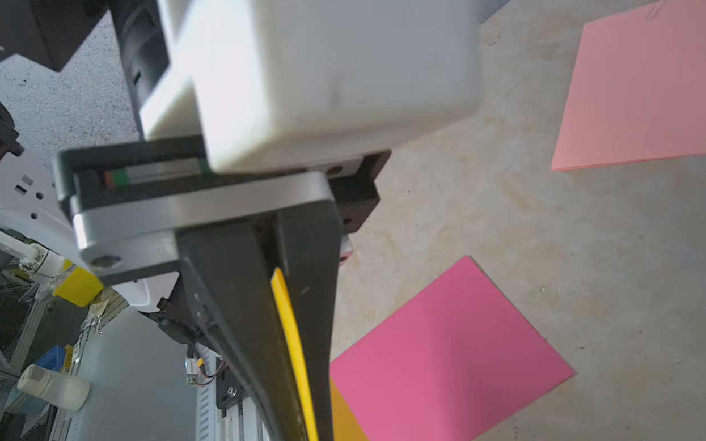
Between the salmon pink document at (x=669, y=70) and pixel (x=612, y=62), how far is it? About 5.5 cm
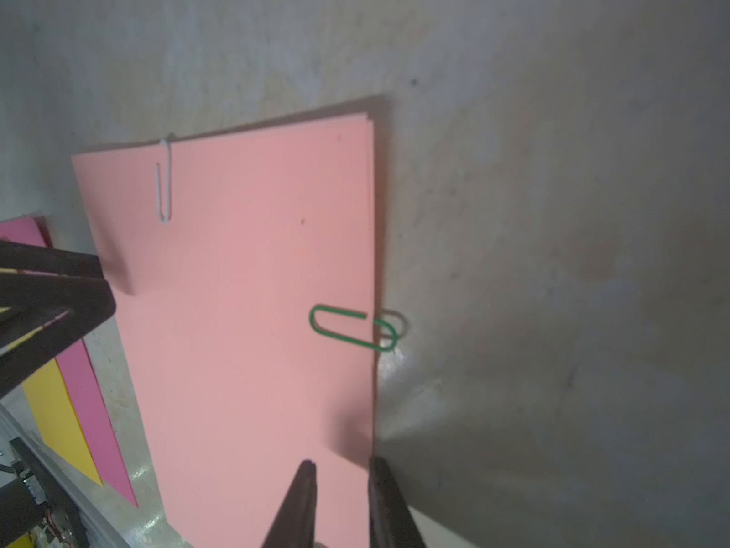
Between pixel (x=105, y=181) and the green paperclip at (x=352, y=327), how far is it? About 12.2 cm
